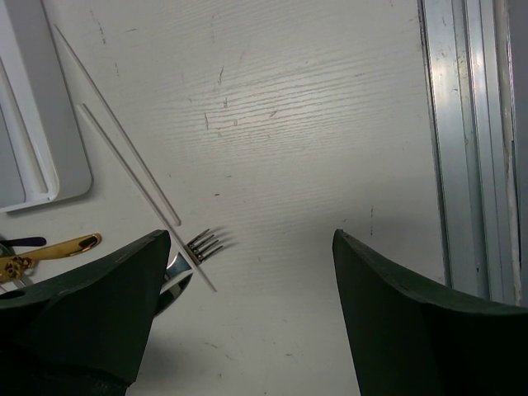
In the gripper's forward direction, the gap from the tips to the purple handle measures 0.117 metres.
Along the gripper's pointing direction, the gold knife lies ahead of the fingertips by 0.093 metres.
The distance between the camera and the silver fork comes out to 0.324 metres.
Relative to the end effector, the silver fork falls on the left.
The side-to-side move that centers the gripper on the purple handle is 0.262 metres to the left.
